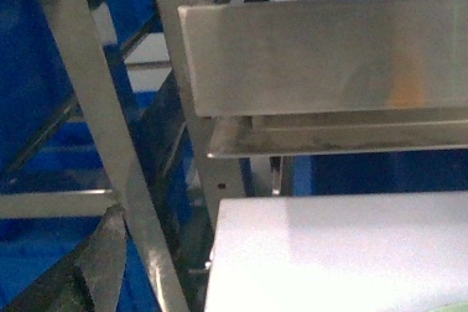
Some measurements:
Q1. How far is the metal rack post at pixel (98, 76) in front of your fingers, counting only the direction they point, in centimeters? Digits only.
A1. 31.6

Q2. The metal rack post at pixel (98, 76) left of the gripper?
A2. yes

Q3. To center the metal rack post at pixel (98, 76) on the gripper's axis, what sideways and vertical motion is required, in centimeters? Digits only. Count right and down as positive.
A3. (-16.2, 10.3)

